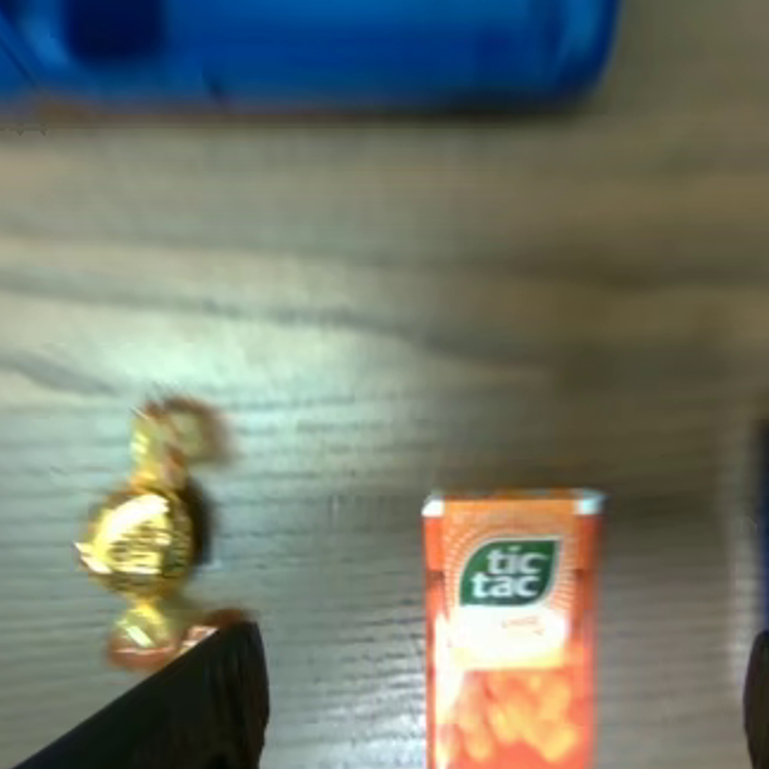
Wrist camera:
Prompt: Turning the picture 90 degrees anticlockwise into portrait, which half would hold the small orange rectangular mint box at (x=508, y=634), the top or bottom?
Response: top

Prompt: Between saying the small orange rectangular mint box at (x=508, y=634) is on the photo's right and saying it is on the photo's left, which is accurate, the second or the first?
Response: the first

Prompt: Someone who gets it wrong says the gold foil-wrapped candy at (x=141, y=534) is on which side of the gripper in the camera view, right or left?
Response: right

